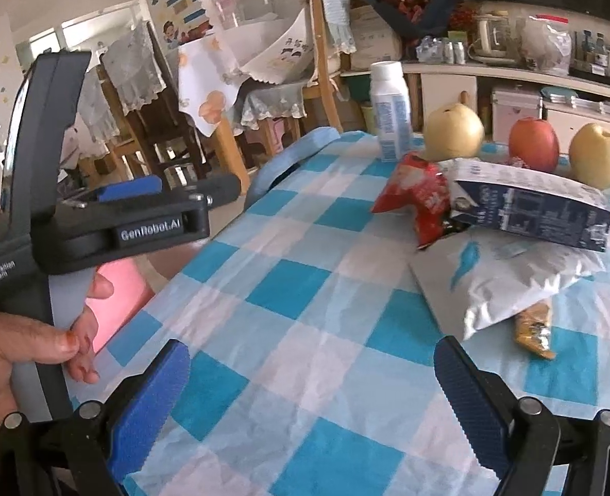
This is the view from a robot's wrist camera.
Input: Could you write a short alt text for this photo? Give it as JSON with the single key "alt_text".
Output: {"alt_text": "Gripper jaws over a table with fruit, packets and a bottle, in a cluttered room"}
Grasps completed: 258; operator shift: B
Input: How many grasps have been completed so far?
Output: 258 grasps
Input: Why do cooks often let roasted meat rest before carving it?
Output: Resting helps the meat hold on to its juices, so less runs out when it is cut.
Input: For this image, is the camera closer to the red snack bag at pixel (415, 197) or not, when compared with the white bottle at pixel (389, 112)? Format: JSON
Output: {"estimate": true}
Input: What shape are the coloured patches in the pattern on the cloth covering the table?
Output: Squares, in a checked pattern
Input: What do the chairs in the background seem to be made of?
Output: They seem to be made of wood.
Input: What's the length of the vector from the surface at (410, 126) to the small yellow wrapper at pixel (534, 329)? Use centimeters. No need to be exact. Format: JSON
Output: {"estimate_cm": 30}
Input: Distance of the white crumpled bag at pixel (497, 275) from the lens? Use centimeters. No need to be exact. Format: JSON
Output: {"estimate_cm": 19}
